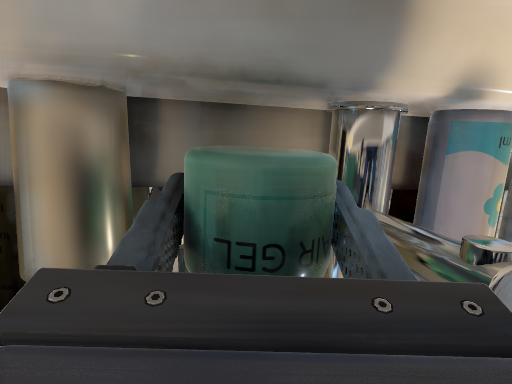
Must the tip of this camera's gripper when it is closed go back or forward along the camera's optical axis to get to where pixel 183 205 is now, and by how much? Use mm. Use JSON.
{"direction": "back", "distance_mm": 26}

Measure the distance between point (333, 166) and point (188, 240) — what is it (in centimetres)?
6.7

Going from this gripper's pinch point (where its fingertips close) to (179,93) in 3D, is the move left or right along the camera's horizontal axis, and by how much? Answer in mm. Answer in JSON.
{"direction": "left", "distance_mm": 51}

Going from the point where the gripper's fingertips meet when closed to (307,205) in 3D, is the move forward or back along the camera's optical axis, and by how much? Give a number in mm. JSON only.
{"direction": "back", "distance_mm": 48}

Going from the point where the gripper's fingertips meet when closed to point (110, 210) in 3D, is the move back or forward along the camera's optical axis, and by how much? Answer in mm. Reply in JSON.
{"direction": "forward", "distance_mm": 26}

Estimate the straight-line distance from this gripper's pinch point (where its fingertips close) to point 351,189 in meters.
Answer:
0.076

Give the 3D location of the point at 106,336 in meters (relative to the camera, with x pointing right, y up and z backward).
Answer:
(-0.028, -0.028, -0.060)

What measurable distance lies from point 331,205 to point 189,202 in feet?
0.190

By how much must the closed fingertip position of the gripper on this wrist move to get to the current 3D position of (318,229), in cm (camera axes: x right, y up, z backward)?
(2.4, -1.4, 4.1)

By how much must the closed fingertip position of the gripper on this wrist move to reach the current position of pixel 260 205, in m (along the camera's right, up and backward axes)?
(0.001, -0.004, 0.053)

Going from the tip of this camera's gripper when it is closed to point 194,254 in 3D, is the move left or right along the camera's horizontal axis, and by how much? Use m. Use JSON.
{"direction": "left", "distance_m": 0.026}

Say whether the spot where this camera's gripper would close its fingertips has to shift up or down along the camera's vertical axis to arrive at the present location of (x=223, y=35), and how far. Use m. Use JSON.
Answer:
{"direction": "up", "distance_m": 0.065}

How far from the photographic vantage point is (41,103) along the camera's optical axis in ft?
0.535

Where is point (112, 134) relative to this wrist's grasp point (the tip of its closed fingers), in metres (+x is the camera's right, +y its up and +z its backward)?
(-0.086, 0.035, -0.021)

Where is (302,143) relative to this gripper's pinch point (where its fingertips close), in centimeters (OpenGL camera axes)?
(4.1, 4.4, -11.9)

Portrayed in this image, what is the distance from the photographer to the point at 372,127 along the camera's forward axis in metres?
0.197

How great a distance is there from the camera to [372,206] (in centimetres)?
20.7

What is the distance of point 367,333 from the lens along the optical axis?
0.064 m

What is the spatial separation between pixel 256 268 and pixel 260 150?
0.048m

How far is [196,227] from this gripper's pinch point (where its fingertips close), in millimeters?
48
